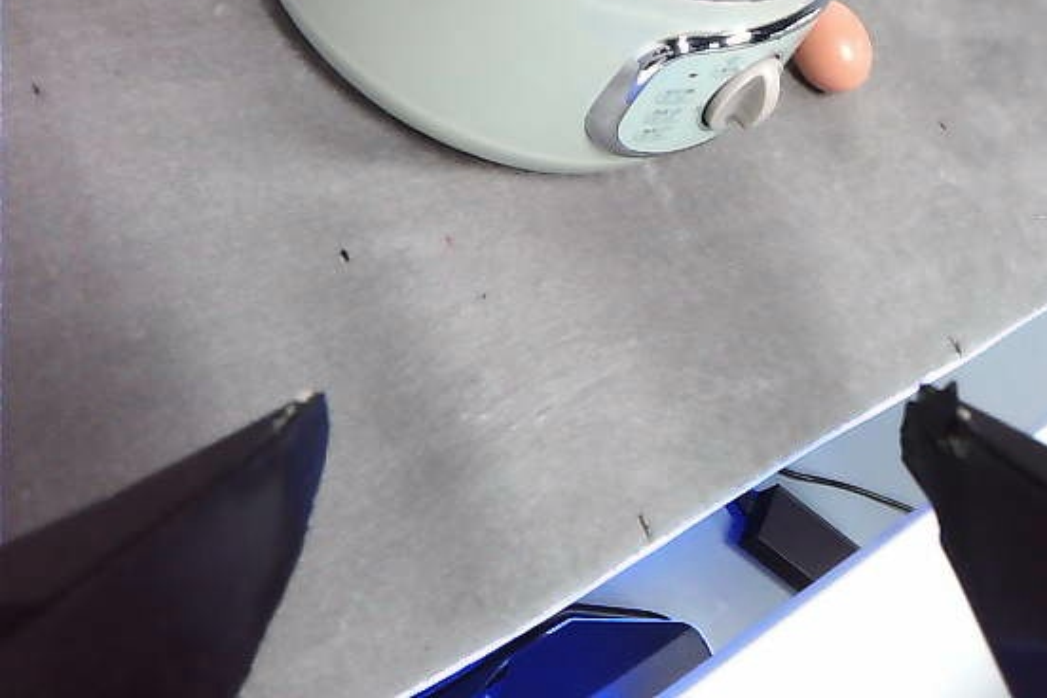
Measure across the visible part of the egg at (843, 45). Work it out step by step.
Real size: about 4.7 cm
Opposite edges: (816, 88), (860, 21)
Size in the image = sqrt((860 - 816)^2 + (88 - 21)^2) = 80 px
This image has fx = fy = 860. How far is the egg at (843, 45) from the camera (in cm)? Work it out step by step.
Distance = focal length * real size / size in the image = 860 * 4.7 / 80 = 50.5 cm
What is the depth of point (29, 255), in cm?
29.0
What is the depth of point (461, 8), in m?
0.295
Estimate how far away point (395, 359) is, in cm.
32.8
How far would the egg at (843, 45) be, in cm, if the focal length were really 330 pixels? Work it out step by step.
Distance = focal length * real size / size in the image = 330 * 4.7 / 80 = 19.4 cm
